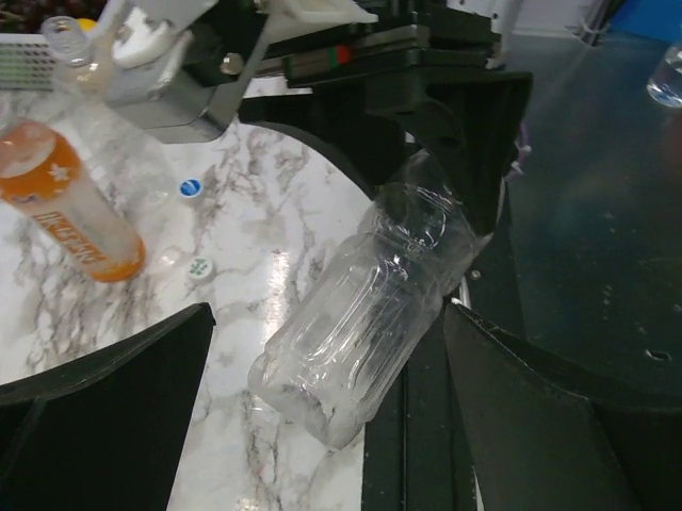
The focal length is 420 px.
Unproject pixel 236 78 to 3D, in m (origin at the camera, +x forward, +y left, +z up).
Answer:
(0.114, 0.030, 0.050)

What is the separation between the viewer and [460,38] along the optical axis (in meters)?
0.16

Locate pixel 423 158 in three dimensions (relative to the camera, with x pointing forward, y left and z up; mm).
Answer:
(220, -42, 54)

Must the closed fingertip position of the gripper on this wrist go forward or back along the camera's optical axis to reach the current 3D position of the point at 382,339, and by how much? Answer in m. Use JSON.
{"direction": "forward", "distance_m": 0.032}

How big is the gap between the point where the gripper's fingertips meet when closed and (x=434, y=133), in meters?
0.08

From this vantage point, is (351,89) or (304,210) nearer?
(351,89)

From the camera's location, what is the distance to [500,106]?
0.618ft

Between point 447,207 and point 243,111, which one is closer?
point 243,111

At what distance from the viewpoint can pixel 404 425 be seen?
38.7cm

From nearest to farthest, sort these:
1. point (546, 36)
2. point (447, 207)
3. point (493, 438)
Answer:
point (493, 438), point (447, 207), point (546, 36)

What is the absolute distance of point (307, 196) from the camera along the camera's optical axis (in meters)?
0.51

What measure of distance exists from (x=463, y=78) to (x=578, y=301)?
0.39m

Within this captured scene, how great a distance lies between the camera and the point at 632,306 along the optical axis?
0.45 m

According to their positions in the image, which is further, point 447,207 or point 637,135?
point 637,135

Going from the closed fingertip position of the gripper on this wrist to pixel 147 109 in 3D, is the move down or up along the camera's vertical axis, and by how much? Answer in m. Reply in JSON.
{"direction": "up", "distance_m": 0.060}

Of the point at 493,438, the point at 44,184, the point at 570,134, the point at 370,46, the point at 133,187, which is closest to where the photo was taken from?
the point at 493,438

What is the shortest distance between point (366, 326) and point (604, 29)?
741 millimetres

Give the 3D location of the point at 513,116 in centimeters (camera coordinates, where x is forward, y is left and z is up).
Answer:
(19.8, -8.1, 6.9)

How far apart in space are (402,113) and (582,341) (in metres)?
0.39

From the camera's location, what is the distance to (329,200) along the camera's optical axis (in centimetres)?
50.6

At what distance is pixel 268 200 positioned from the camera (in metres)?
0.50

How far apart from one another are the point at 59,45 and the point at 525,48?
63.2 cm

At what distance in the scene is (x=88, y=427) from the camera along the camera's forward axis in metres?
0.08

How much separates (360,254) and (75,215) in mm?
273

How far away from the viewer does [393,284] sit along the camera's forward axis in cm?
18.7

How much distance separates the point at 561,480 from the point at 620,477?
0.55 inches

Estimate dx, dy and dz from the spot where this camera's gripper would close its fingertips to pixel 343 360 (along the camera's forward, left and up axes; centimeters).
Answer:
(2.6, -0.6, -2.3)
